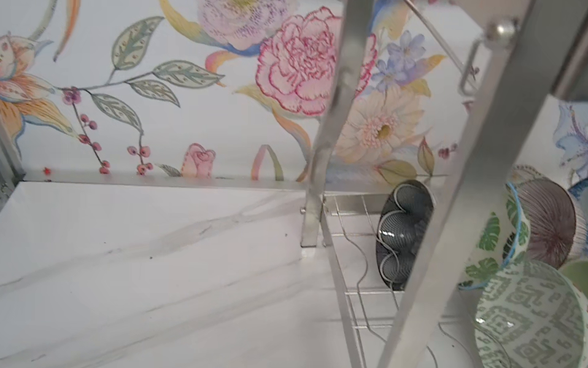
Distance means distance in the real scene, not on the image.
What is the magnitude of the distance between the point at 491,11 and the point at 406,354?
0.163 m

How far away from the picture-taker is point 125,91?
584mm

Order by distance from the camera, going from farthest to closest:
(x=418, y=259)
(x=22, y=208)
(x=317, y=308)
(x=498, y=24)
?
(x=22, y=208), (x=317, y=308), (x=418, y=259), (x=498, y=24)

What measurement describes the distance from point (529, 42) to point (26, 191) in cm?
63.3

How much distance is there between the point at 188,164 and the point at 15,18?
0.855ft

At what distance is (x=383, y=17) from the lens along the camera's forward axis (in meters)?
0.549

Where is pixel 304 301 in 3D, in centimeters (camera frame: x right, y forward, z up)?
(1.3, 47.2, -13.0)

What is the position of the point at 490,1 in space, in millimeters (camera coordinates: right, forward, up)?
(64, 142, 54)

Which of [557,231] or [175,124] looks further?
[175,124]

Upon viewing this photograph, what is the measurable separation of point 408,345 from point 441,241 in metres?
0.077

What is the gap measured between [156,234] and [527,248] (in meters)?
0.447

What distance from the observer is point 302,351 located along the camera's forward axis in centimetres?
42.4

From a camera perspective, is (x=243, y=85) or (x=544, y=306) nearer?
(x=544, y=306)

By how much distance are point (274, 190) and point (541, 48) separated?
51.3 centimetres

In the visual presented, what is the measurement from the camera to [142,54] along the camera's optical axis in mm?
560

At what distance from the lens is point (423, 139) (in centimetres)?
64.6

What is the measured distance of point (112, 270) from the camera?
490 millimetres

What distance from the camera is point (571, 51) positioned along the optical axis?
0.426 ft

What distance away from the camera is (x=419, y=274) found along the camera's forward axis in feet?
0.614

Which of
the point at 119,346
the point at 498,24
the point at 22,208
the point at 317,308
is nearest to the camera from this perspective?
the point at 498,24

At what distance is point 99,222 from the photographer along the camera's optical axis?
547 mm

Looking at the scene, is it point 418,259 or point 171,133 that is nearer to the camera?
point 418,259

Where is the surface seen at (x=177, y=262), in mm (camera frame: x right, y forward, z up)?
(-143, 505, -92)
